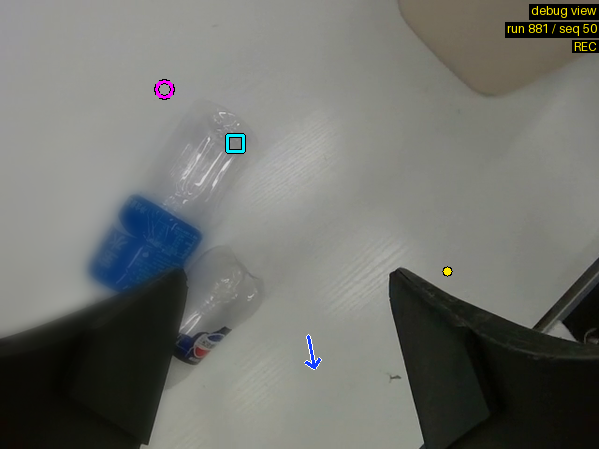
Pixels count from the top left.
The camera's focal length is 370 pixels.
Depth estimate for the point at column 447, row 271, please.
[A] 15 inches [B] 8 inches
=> [A]
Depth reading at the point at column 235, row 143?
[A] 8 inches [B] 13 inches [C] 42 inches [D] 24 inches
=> [B]
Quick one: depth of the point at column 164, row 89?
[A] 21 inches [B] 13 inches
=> [B]
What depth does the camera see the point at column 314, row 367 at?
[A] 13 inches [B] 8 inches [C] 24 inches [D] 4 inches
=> [A]
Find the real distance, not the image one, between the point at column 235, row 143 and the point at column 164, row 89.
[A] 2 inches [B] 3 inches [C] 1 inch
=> [B]
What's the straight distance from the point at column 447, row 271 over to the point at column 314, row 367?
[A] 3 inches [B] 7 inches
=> [B]
